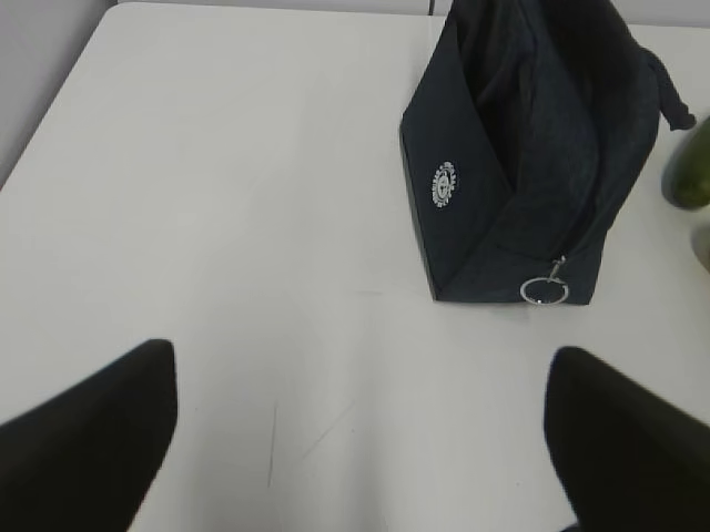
Question: Is the bag at 528,130's pixel x-coordinate greater than half the image width? Return JSON.
Answer: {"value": "yes"}

Question: If every pixel's y were replaced by height minus y, which side would the bag at 528,130 land on, right or left? Return JSON.
Answer: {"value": "right"}

